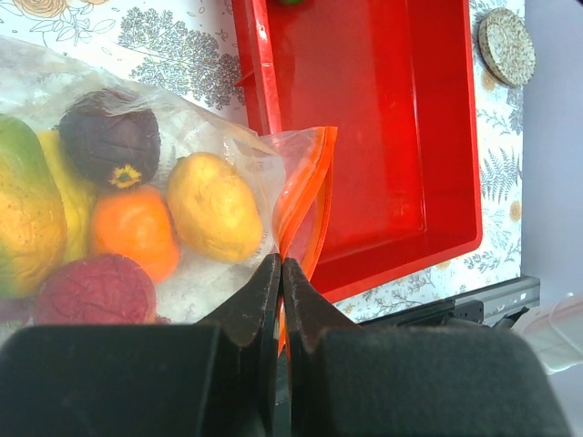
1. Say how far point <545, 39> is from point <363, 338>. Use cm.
82.8 cm
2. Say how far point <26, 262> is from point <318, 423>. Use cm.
22.1 cm
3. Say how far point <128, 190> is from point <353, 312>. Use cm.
31.5 cm
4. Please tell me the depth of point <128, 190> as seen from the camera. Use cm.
25.4 cm
